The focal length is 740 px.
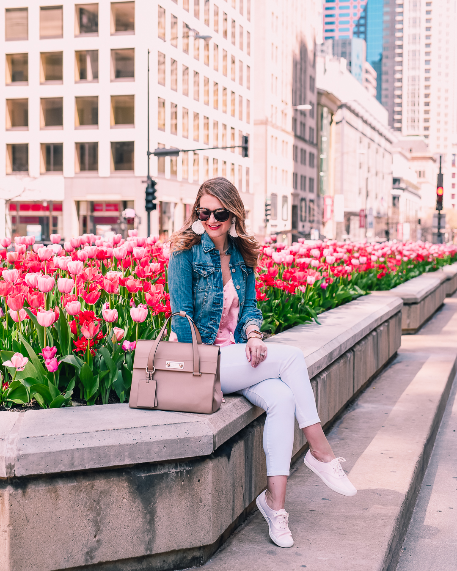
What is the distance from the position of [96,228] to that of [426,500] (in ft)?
147

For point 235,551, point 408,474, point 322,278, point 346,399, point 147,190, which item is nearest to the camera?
point 235,551

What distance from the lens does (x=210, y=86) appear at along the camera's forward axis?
2201 inches

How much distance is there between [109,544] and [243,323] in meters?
1.53

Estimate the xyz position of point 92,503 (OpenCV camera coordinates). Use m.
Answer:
(-0.56, 0.89, 3.02)

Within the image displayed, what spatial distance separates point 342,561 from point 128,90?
148 ft

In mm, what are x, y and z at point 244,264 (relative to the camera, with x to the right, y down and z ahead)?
(91, -118, 4234)

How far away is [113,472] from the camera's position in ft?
10.1

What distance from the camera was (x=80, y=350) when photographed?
3.79 m

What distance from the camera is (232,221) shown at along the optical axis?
413 cm

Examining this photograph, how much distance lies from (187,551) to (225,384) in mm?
873

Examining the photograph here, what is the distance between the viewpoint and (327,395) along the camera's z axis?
17.3ft

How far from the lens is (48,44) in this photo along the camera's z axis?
4684 centimetres

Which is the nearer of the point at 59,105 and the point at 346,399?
the point at 346,399

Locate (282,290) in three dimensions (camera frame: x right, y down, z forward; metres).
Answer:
(0.49, 0.04, 6.69)

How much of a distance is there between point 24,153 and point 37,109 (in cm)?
296

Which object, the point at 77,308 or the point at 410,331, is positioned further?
the point at 410,331

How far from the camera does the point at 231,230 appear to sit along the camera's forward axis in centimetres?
414

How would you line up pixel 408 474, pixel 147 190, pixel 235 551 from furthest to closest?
pixel 147 190, pixel 408 474, pixel 235 551

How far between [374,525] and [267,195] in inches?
2706

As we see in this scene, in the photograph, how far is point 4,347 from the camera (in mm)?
3895

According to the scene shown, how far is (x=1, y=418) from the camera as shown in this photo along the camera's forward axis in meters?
3.18

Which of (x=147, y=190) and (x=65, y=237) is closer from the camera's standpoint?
(x=147, y=190)
